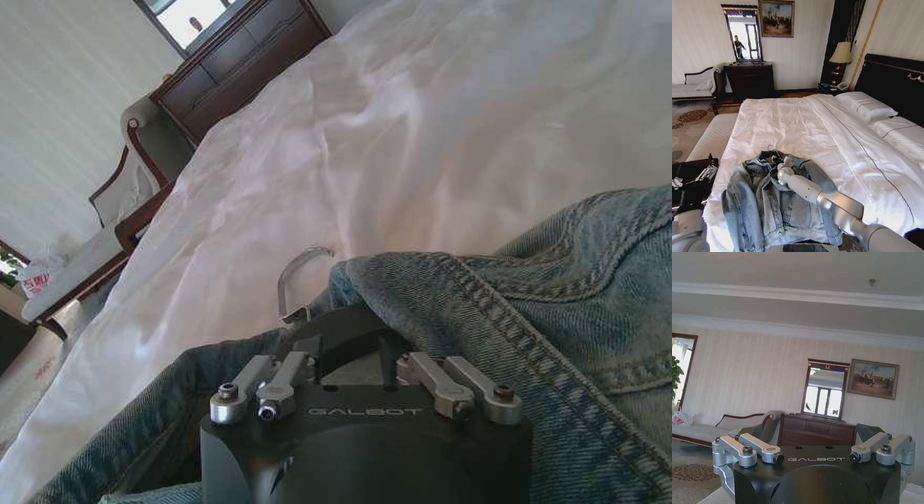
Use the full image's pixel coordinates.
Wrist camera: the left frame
Prompt: What's the camera depth reading for the surface at column 195, row 99, in centimetres?
Response: I'd estimate 267 centimeters.

Prompt: From this vantage point, how far off is the surface at column 33, row 46, in centimetres?
Response: Maybe 279 centimeters.

Prompt: Please estimate how far the surface at column 195, row 99 lies from the surface at column 62, row 190. In centimetres, please.
Response: Around 152 centimeters, point to point.

